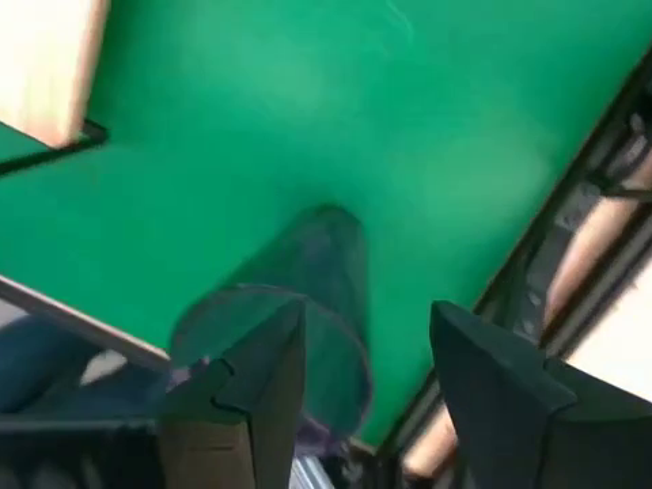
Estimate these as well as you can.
Prompt: Depth reading at point (594, 78)?
[1] 269 mm
[2] 411 mm
[3] 627 mm
[4] 957 mm
Response: 1

Prompt: between point (515, 410) and point (132, 107) which is further from camera
[1] point (132, 107)
[2] point (515, 410)
Response: 1

Prompt: How much further from the camera does point (423, 401) appear to be than point (603, 208)?
[1] 87 mm
[2] 40 mm
Response: 1

Prompt: Let me know the depth of point (253, 235).
[1] 89 mm
[2] 348 mm
[3] 176 mm
[4] 688 mm
Response: 2

Prompt: Let me know the depth of point (136, 208).
[1] 199 mm
[2] 355 mm
Response: 2

